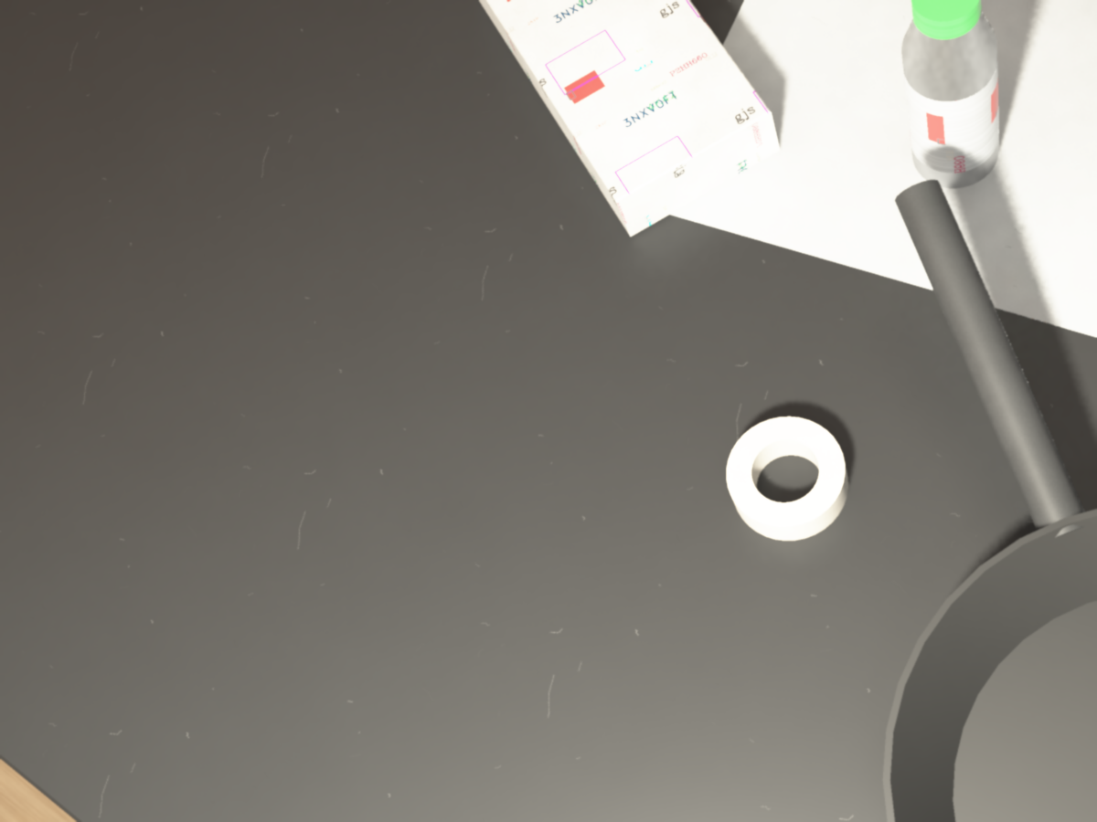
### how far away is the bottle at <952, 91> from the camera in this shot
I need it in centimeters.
Close to 79.9 cm.

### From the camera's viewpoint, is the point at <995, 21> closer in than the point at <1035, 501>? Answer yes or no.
No.

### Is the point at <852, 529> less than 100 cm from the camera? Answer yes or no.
Yes.

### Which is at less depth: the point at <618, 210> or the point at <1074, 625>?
The point at <1074, 625> is closer to the camera.

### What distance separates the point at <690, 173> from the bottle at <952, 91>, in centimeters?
About 14.5 cm apart.

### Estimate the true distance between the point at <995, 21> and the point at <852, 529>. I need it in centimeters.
~28.9 cm

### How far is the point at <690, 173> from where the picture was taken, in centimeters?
Looks like 88.7 cm.

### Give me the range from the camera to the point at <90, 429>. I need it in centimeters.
94.2 cm, roughly.

